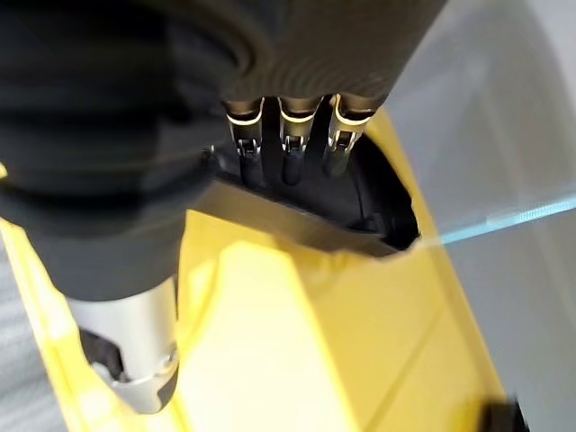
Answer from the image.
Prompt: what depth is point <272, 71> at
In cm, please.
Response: 6.9 cm

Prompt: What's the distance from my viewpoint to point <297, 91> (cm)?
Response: 7.9 cm

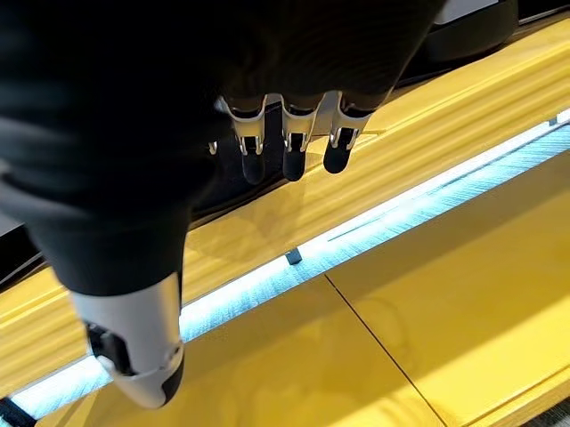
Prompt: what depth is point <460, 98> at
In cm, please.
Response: 19.5 cm

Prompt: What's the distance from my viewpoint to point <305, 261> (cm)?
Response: 86.3 cm

